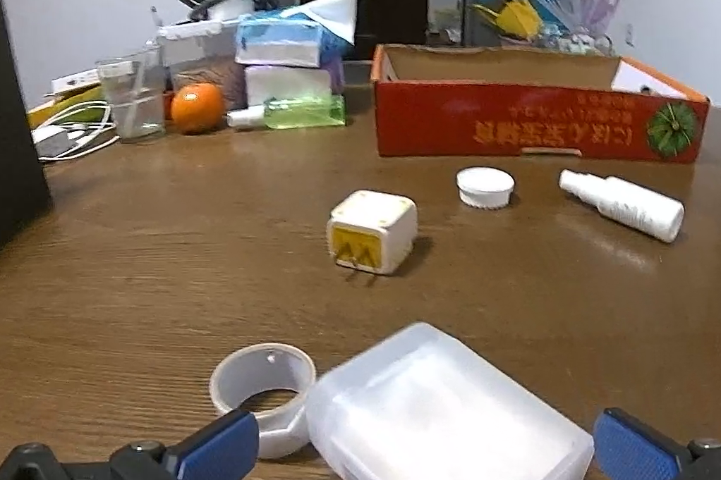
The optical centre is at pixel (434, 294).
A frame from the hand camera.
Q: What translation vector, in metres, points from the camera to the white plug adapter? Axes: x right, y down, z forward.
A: [-0.031, -0.029, 0.293]
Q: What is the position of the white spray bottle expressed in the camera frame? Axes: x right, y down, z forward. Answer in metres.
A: [0.138, -0.055, 0.353]
